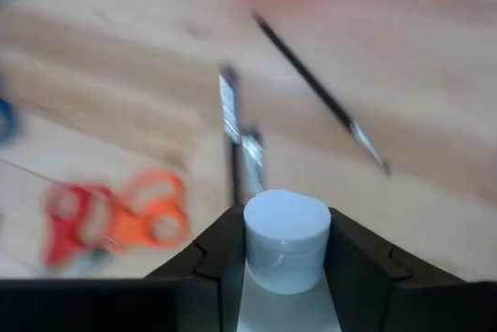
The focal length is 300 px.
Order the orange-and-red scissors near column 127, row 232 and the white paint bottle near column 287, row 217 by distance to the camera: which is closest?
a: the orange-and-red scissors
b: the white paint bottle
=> b
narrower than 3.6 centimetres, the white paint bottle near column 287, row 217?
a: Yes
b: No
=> a
